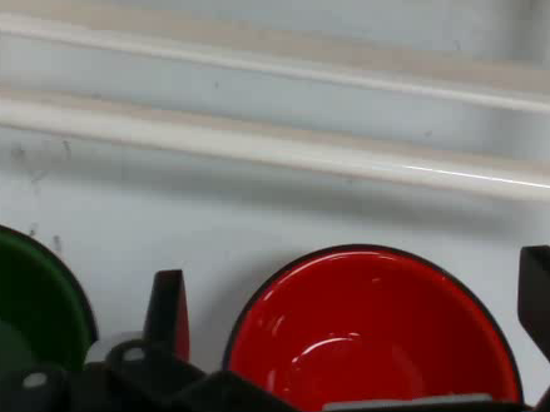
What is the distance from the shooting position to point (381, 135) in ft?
1.601

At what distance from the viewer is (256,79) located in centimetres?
49.1

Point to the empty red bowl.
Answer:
(370, 323)

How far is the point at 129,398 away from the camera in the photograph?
12.6cm

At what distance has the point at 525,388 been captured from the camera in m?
0.439

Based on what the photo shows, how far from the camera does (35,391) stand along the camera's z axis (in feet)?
0.387
